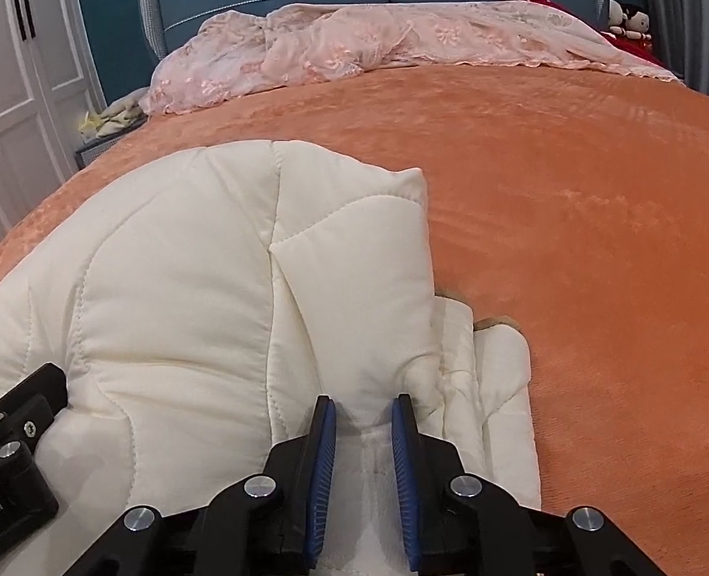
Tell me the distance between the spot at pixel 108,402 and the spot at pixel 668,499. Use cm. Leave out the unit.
19
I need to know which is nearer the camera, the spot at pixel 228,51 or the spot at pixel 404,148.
spot at pixel 404,148
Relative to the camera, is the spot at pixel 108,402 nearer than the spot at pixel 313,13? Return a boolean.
true
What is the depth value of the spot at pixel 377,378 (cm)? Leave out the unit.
12
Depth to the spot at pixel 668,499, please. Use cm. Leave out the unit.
9
